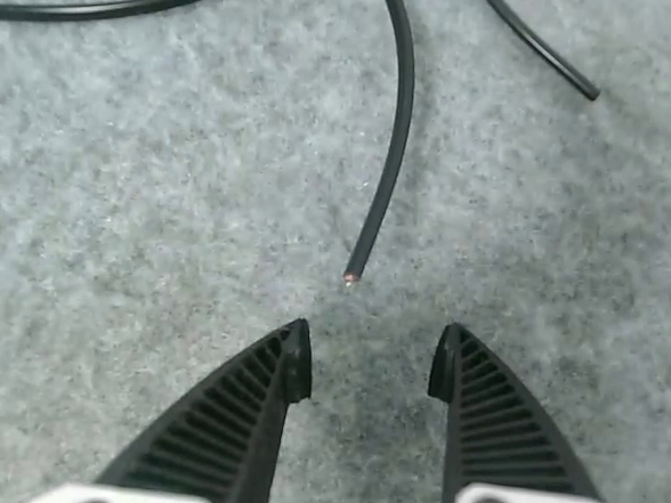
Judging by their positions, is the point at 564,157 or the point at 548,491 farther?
the point at 564,157

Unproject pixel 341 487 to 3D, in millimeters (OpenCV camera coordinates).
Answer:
(2, 61, 132)

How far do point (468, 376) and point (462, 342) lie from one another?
0.036 feet

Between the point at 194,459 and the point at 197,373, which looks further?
the point at 197,373

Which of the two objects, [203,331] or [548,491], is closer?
[548,491]

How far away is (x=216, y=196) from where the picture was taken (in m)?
0.140

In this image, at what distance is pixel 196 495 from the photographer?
79mm

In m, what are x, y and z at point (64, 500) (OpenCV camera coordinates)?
(-0.037, 0.034, 0.072)

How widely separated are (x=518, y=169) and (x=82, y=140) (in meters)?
0.118

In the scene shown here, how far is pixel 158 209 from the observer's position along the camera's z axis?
5.50 inches

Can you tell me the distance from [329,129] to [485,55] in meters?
0.049

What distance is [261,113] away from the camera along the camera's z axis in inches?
5.59

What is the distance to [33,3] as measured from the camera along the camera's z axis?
0.479 feet

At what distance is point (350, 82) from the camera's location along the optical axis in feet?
0.468

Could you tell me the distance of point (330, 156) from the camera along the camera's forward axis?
0.462ft

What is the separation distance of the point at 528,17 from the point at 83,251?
0.138 meters

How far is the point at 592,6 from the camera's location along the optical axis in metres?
0.144

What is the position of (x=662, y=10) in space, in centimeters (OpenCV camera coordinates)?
(9.4, -6.9, 14.4)

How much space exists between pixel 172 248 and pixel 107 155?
0.101 ft

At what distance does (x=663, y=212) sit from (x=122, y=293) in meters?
0.148

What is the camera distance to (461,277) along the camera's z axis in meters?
0.138
